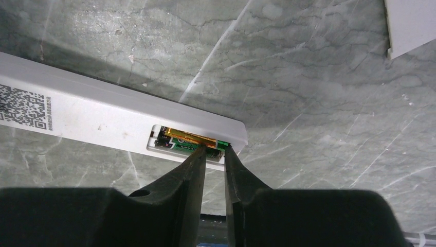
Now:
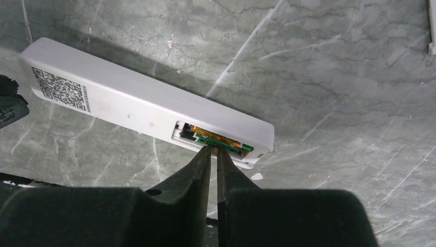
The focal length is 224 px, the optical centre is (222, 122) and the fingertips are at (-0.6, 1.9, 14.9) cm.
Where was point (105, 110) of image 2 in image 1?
[71, 125]
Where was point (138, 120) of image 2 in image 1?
[110, 132]
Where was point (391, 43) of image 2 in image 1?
[353, 49]
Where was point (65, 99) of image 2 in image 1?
[21, 118]
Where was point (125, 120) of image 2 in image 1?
[95, 133]
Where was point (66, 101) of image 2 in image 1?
[22, 120]
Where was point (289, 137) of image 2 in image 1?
[261, 138]
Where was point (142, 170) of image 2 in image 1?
[120, 177]
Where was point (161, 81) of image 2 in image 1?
[129, 88]
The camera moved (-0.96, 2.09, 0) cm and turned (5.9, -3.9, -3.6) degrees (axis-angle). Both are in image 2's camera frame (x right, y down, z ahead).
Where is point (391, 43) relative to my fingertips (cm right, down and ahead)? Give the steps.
Same point in image 1: (353, 49)
Lens distortion: small
Without the rotation = (353, 49) rotated by (-5.9, 3.9, 3.6) degrees = (374, 80)
Parallax in y = 80 − 43 = 37 px
Pixels from centre = 80 − 122 = -42 px
Depth = (focal length × move down − pixels from centre × move ahead) ÷ parallax = (224 × 2.09 − (-42) × 0) ÷ 37 = (468.16 − 0) ÷ 37 = 468.16 ÷ 37 = 12.7 cm
Right of the camera ≈ 9.8 cm
Down from the camera ≈ -4.5 cm
Offset = (right, down, depth) − fingertips = (9.8, -4.5, 12.7) − (-0.6, 1.9, 14.9) = (10.4, -6.4, -2.2) cm
Is that point where the fingertips would close? no
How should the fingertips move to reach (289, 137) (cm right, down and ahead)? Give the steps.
Same point in image 1: (261, 138)
Lens distortion: small
Without the rotation = (261, 138) rotated by (-5.9, 3.9, 3.6) degrees = (276, 165)
Parallax in y = 165 − 137 = 28 px
Pixels from centre = 165 − 122 = 43 px
Depth = (focal length × move down − pixels from centre × move ahead) ÷ parallax = (224 × 2.09 − 43 × 0) ÷ 28 = (468.16 − 0) ÷ 28 = 468.16 ÷ 28 = 16.7 cm
Right of the camera = (x − centre x) × depth ÷ focal length = (289 − 222) × 16.7 ÷ 224 = 5.0 cm
Down from the camera = (y − centre y) × depth ÷ focal length = (137 − 122) × 16.7 ÷ 224 = 1.1 cm
Offset = (right, down, depth) − fingertips = (5.0, 1.1, 16.7) − (-0.6, 1.9, 14.9) = (5.6, -0.8, 1.8) cm
Is that point where the fingertips would close? no
